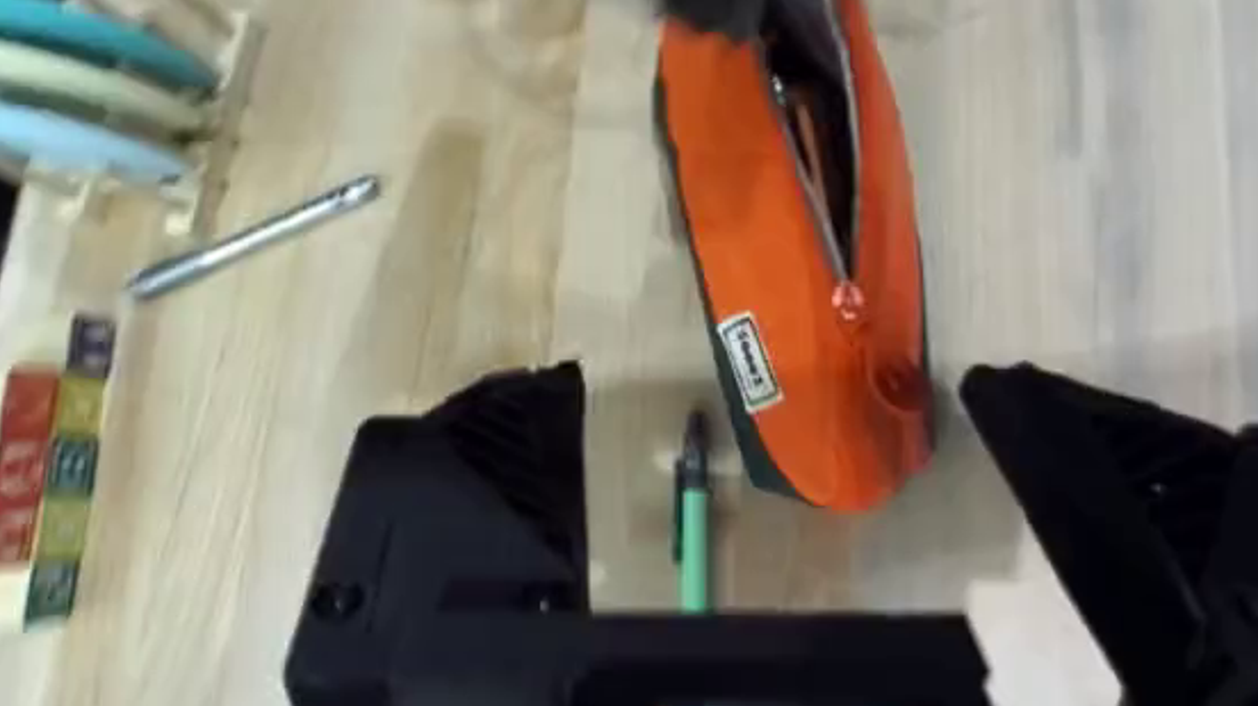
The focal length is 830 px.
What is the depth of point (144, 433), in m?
0.418
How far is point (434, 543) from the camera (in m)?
0.143
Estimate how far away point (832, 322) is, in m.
0.274
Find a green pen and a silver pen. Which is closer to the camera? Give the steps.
Green pen: at (691, 531), depth ≈ 34.8 cm
Silver pen: at (254, 240), depth ≈ 42.0 cm
Depths: 34.8 < 42.0
Closer: green pen
